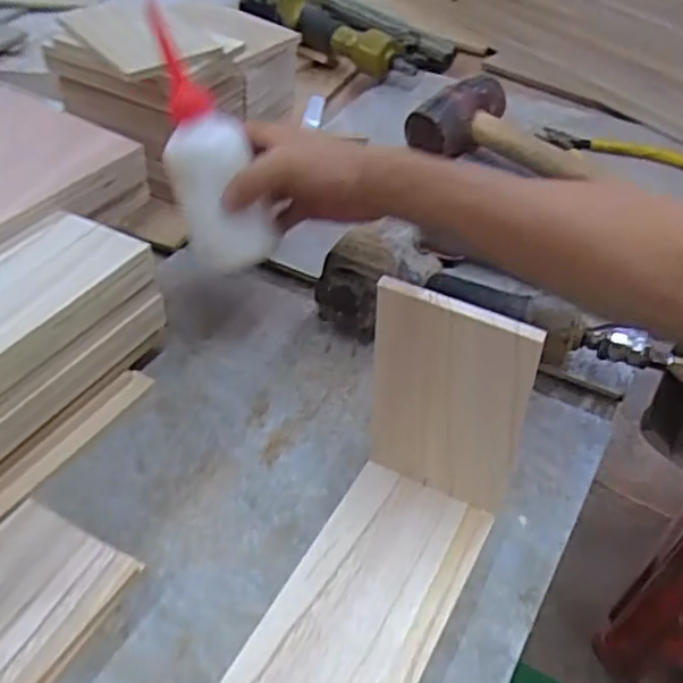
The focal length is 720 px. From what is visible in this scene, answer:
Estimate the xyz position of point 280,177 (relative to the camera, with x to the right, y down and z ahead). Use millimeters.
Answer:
(-39, -107, 466)

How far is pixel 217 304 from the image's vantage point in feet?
1.994

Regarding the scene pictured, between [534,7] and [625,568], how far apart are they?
853 millimetres

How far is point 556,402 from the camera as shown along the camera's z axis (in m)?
0.522

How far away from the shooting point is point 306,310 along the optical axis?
1.947 ft

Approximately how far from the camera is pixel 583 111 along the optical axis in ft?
2.652

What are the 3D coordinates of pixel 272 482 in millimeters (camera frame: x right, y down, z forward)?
(-45, 93, 472)

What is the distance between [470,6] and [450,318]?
714 mm

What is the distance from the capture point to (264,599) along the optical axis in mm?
411

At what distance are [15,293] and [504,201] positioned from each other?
12.04 inches

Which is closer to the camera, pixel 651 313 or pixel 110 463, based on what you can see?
pixel 651 313

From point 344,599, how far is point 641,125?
2.027 feet

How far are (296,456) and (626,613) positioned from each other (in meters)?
0.715

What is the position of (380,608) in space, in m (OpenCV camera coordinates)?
(0.022, 0.149, 0.402)

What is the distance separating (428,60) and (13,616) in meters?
0.765

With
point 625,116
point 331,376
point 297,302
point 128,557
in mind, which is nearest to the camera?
point 128,557

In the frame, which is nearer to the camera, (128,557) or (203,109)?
(128,557)

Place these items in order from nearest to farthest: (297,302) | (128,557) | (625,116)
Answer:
(128,557) → (297,302) → (625,116)

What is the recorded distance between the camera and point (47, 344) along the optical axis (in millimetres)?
442

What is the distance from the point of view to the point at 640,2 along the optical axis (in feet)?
2.387

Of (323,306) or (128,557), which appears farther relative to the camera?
(323,306)

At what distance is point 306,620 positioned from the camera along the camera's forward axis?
395 millimetres

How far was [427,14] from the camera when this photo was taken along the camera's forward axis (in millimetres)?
977
